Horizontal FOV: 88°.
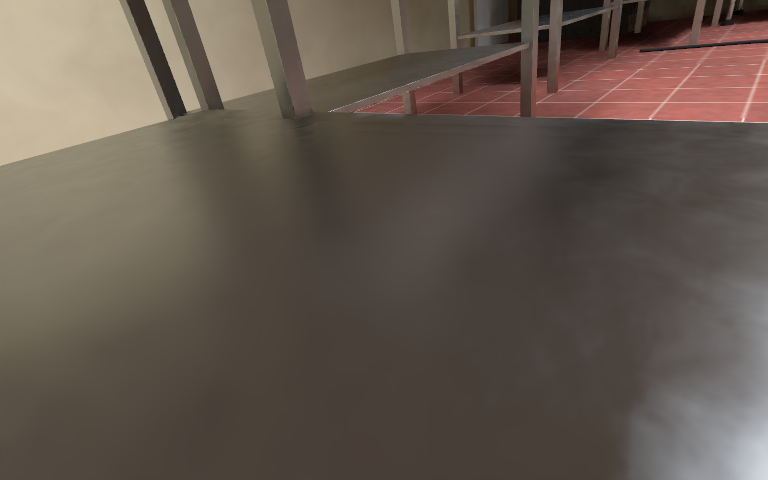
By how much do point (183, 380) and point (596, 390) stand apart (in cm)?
20.9

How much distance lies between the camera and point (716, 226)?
0.268 meters

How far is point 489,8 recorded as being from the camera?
518.0 centimetres

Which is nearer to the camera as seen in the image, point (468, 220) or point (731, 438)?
point (731, 438)

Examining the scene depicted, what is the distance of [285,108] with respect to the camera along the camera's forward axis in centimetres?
85.4

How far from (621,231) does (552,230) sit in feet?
0.148

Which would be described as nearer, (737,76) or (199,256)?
(199,256)

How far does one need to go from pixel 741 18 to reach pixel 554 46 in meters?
3.393

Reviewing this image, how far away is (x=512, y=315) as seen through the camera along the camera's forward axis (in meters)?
0.223

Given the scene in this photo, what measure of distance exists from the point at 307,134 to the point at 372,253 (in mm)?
460

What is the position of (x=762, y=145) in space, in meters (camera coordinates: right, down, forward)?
(0.354, -0.088, 0.370)

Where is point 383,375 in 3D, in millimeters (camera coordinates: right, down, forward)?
(0, 68, 200)

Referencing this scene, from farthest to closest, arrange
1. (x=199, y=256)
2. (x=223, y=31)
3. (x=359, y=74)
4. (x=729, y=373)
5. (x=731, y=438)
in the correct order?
(x=223, y=31)
(x=359, y=74)
(x=199, y=256)
(x=729, y=373)
(x=731, y=438)

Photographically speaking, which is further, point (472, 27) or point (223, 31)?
point (472, 27)

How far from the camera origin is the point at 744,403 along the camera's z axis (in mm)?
159

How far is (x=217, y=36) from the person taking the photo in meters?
2.873

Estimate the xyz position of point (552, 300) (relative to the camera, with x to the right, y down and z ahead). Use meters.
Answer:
(0.097, 0.035, 0.229)

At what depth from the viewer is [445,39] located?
4.840 meters

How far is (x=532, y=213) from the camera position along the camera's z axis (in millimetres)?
323

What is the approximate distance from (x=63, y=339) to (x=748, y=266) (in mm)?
433

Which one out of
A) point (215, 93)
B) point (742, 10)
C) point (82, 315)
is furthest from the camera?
point (742, 10)

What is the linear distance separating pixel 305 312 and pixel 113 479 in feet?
0.396

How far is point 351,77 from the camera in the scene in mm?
1462
